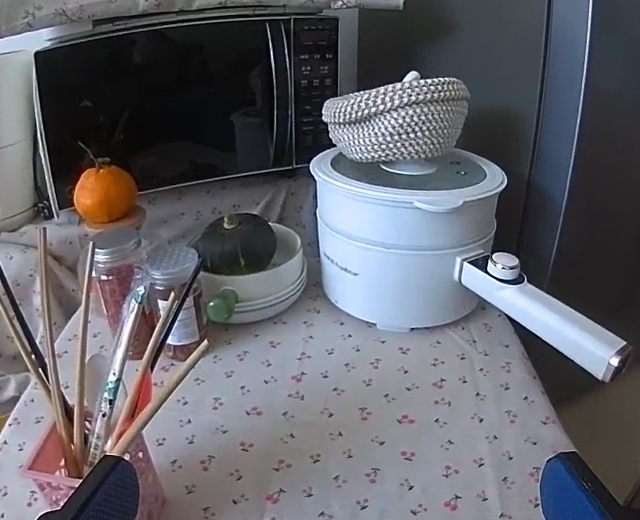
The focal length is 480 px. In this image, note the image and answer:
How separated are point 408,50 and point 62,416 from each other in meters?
0.81

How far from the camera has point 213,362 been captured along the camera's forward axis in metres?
0.53

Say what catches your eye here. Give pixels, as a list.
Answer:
- holder (146,516)

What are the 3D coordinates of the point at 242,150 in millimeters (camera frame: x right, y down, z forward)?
(-119, -168, 721)

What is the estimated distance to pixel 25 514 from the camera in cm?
33.4

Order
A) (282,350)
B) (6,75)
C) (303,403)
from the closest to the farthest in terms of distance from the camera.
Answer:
1. (303,403)
2. (282,350)
3. (6,75)

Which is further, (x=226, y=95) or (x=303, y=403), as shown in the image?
(x=226, y=95)

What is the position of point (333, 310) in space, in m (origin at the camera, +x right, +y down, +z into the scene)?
(0.018, 0.065, 0.621)

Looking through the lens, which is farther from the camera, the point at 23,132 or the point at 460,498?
the point at 23,132

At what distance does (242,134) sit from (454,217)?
365mm

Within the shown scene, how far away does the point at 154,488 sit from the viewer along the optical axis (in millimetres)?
347

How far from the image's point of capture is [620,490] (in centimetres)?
65.0

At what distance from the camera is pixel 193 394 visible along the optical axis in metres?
0.49

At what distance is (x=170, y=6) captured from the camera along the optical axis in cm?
56.9

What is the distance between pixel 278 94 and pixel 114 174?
26.9 centimetres

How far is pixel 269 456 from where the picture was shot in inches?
16.31

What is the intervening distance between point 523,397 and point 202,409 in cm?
34.1

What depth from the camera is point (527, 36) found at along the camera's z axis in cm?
56.9
